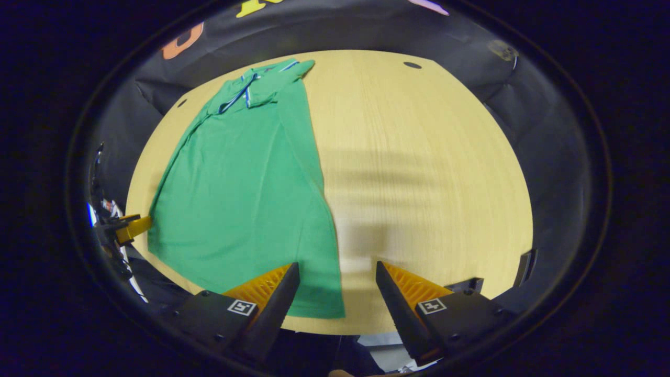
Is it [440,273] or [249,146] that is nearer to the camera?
[440,273]

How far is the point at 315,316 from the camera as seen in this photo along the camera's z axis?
13.1 centimetres

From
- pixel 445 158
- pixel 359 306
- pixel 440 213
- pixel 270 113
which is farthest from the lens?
pixel 270 113

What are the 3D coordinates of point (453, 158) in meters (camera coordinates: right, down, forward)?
(0.157, -0.053, 0.182)

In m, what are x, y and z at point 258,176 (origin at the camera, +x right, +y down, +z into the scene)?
(-0.095, -0.024, 0.190)

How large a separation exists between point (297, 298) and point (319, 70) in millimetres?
478

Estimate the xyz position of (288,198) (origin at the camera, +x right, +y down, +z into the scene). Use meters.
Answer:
(-0.051, 0.006, 0.177)

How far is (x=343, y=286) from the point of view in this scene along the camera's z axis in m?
0.14

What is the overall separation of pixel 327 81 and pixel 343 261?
34.6 cm

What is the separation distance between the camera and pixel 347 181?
0.18 meters

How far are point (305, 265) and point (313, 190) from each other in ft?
0.29

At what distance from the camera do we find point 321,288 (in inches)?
5.62

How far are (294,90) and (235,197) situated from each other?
0.24 metres

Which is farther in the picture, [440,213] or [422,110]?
[422,110]

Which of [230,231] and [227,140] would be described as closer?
[230,231]

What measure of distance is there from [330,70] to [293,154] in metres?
0.28

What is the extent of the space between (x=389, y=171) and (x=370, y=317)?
0.19 metres

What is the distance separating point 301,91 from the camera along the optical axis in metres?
0.25

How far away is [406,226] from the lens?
0.16 m

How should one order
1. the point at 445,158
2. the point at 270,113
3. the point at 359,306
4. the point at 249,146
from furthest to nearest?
the point at 270,113, the point at 249,146, the point at 445,158, the point at 359,306

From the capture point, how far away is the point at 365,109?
22.3cm

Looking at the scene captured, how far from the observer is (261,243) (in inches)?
6.34

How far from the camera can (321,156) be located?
0.20 m
